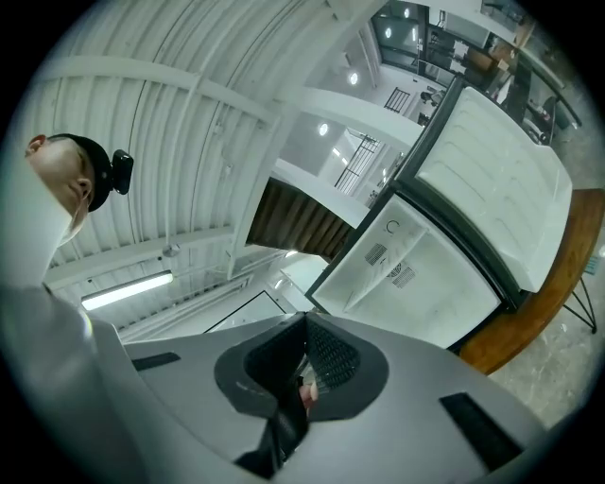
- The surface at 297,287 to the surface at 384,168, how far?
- 5.21 m.
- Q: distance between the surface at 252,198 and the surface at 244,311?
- 1.43 m.
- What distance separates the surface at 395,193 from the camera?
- 0.27 m.
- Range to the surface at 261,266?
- 3.28 m.
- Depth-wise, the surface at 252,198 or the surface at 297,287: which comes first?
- The surface at 252,198.
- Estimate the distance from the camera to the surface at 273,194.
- 2.14 m.
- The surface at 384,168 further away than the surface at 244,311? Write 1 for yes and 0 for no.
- 1
